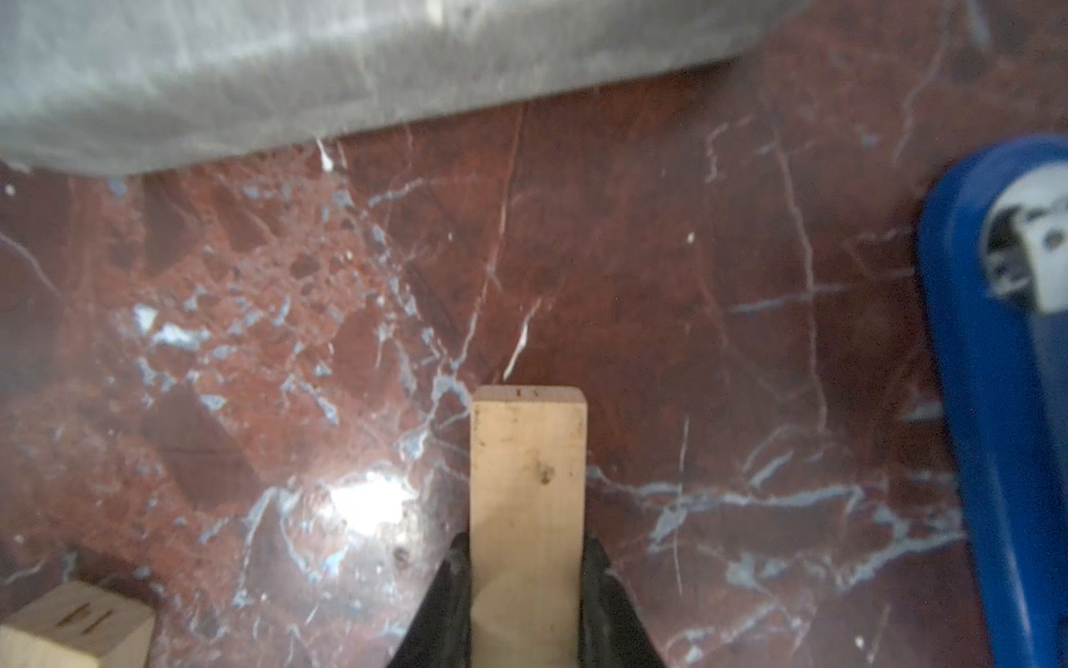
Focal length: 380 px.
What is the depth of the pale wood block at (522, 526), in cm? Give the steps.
Actual size ≈ 2.4 cm
Edges: (470, 526), (583, 527)
Apparent size = √((583 − 470)² + (527 − 526)²) = 113 px
Distance = focal length × actual size ÷ apparent size = 380 × 2.4 ÷ 113 = 8.1 cm
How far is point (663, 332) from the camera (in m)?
0.09
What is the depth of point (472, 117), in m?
0.09
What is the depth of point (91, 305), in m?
0.09
